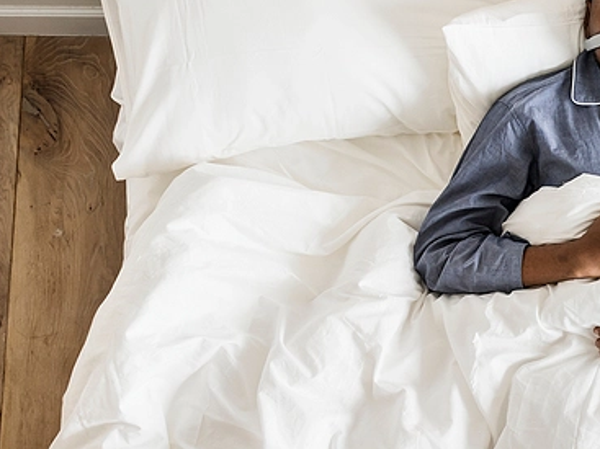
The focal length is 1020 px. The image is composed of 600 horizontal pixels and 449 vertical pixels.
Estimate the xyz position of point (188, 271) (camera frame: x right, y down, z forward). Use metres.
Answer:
(-0.16, 0.07, 1.58)

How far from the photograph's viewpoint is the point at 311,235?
1.64m

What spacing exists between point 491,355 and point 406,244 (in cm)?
26

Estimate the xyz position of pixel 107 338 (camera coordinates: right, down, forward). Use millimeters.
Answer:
(-283, 172, 1585)

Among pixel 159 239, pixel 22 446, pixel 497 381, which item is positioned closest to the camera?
pixel 497 381

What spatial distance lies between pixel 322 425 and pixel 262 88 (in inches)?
22.2

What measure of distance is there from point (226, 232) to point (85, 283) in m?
0.51

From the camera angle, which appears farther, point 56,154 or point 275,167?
point 56,154

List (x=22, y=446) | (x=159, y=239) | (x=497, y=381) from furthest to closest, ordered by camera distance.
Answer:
(x=22, y=446) → (x=159, y=239) → (x=497, y=381)

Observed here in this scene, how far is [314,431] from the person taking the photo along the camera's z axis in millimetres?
1378

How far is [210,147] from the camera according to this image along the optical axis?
5.56 ft

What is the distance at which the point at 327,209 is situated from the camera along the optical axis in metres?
1.66

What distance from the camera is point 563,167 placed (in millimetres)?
1519

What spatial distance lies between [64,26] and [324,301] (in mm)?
982

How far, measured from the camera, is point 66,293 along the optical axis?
2046mm

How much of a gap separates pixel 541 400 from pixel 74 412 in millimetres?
680

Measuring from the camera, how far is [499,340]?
4.48 feet

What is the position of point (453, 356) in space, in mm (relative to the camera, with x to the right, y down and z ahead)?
(211, 183, 1393)

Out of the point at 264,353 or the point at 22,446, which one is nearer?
the point at 264,353

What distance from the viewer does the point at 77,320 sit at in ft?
6.66

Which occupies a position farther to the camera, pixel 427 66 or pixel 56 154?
pixel 56 154

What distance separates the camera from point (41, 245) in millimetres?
2079

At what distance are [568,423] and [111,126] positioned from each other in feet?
3.95
